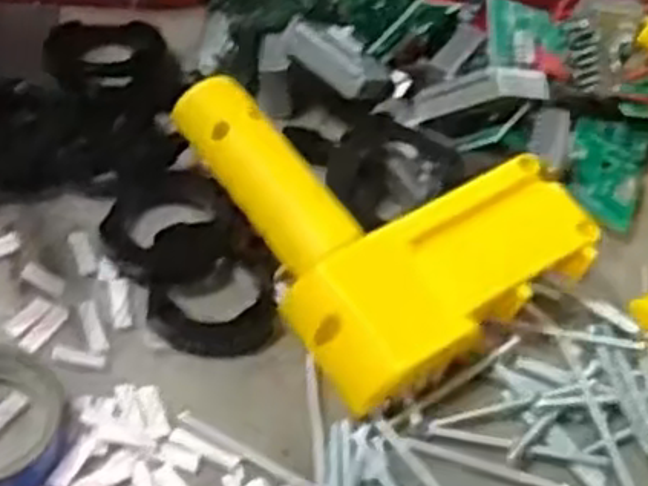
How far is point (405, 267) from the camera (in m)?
0.377
